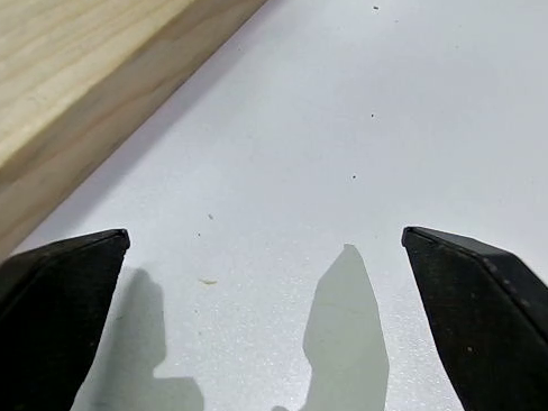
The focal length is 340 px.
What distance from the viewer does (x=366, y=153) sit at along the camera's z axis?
0.15 meters

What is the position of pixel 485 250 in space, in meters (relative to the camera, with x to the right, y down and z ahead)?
(0.044, 0.010, 0.074)

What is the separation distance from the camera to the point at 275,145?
0.481 ft

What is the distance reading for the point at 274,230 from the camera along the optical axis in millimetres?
128

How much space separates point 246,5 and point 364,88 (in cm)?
7.4

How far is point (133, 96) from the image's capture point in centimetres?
13.0

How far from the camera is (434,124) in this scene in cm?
16.3

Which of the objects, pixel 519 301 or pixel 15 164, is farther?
pixel 15 164

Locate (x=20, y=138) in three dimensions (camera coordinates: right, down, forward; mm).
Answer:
(-72, -19, 94)

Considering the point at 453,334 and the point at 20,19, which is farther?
the point at 20,19

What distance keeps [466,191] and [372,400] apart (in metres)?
0.09

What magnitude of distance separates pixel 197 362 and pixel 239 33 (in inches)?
6.11

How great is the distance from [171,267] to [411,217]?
9.4 centimetres

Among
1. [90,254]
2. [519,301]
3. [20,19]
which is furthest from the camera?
[20,19]

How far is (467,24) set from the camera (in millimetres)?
203

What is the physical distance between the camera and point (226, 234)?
124mm

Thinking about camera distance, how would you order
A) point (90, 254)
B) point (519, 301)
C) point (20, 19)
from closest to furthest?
point (519, 301) < point (90, 254) < point (20, 19)

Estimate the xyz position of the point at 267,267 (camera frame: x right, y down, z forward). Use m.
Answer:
(-0.002, 0.022, 0.120)

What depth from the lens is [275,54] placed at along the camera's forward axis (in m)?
0.17

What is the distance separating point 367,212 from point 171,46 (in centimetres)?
10.3

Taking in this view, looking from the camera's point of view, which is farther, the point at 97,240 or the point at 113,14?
the point at 113,14

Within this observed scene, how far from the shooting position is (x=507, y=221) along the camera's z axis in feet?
0.47

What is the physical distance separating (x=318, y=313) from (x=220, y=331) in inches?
1.30
